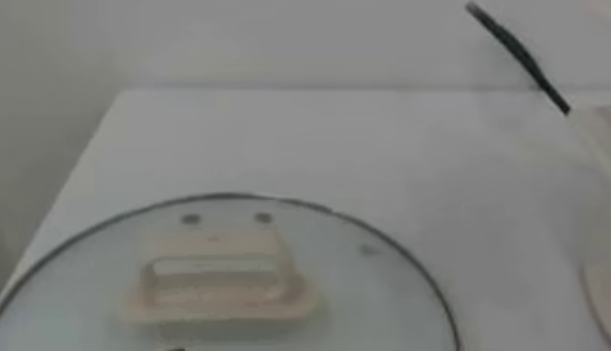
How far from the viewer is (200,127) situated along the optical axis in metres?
0.586

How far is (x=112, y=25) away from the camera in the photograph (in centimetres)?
62.1

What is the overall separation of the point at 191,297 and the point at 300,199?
0.546 feet

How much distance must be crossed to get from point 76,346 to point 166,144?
24.1cm

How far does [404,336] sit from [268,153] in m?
0.234

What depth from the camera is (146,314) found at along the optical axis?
1.118ft

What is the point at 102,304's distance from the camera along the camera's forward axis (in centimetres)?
38.0

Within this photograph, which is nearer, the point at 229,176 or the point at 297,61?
the point at 229,176

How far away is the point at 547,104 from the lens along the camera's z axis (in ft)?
2.129

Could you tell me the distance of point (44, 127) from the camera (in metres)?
0.673

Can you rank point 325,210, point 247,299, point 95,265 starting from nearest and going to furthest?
point 247,299 < point 95,265 < point 325,210

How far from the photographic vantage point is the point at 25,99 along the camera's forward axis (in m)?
0.655

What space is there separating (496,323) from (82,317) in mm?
258

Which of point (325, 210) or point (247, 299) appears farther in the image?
point (325, 210)

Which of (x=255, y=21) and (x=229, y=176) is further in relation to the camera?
(x=255, y=21)

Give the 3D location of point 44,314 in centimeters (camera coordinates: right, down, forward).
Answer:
(-16.2, 8.6, 37.2)

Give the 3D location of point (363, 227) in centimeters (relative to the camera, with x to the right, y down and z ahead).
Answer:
(4.1, 3.9, 45.7)

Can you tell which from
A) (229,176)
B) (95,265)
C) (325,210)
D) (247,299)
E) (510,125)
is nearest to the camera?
(247,299)

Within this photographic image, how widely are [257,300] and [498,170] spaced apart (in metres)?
0.283

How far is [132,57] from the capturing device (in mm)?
639

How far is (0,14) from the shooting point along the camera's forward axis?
60.9 centimetres

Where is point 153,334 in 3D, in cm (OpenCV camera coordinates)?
(-9.1, 9.5, 36.0)

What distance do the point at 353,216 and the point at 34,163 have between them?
41.0 centimetres
